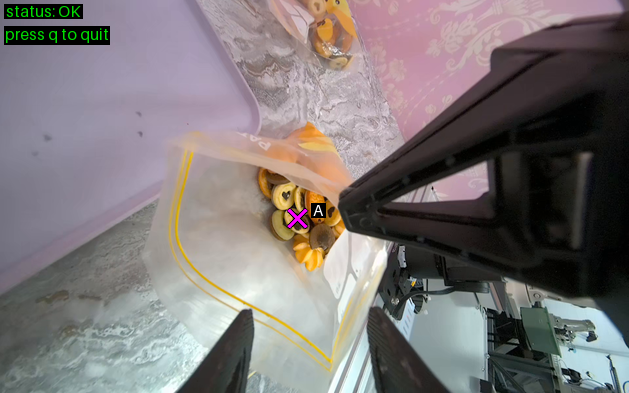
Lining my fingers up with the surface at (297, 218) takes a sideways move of 1.5 centimetres left.
